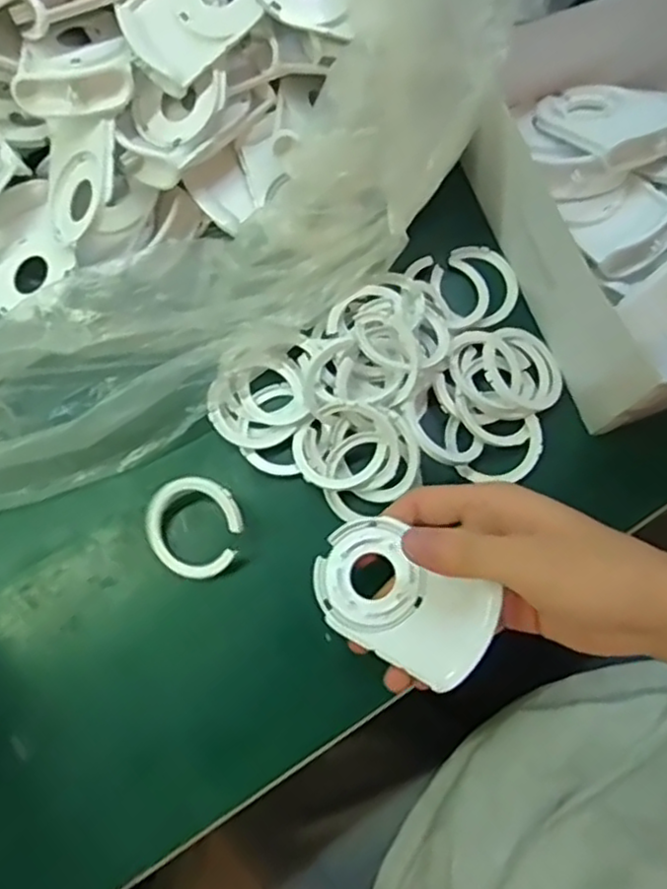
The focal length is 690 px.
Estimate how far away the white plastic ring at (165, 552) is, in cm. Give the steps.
Edge pixels: (194, 476), (194, 580)
Actual size ≈ 5.3 cm
Size in the image = 580 − 476 = 104 px
Depth = focal length × actual size ÷ size in the image = 690 × 5.3 ÷ 104 = 35.2 cm
